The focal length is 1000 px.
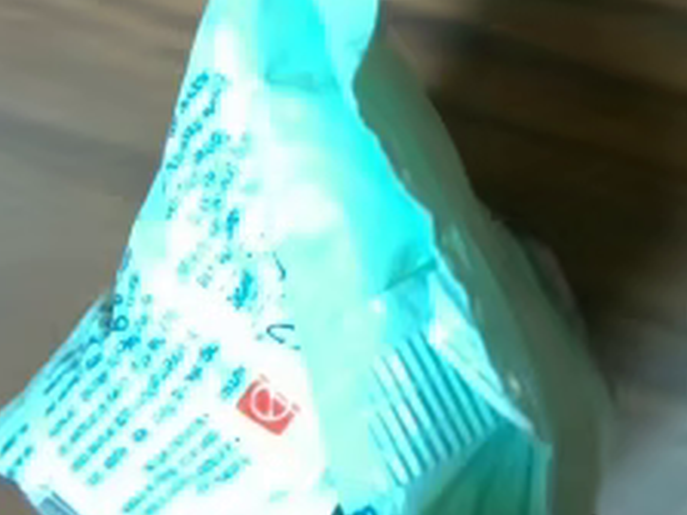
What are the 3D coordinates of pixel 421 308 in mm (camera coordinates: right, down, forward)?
(7, 4, 81)

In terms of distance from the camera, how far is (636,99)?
11.6 cm

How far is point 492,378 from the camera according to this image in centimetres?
7.7

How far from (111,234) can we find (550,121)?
0.309 feet

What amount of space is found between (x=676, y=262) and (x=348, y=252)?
0.187 feet

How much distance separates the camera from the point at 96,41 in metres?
0.170

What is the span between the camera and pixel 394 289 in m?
0.082

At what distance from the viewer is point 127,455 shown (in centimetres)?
11.6

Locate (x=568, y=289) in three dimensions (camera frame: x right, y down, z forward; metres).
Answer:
(0.031, 0.004, 0.133)

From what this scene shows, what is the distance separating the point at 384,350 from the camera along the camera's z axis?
8.0cm

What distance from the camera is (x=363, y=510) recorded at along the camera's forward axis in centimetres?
7.6

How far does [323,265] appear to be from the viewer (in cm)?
8.3

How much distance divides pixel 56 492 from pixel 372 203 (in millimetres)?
62

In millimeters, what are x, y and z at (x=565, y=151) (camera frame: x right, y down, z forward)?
(29, -14, 125)

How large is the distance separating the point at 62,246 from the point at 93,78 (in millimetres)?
39

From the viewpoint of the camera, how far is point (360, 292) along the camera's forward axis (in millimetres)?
82

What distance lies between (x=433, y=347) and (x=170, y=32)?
0.314 ft
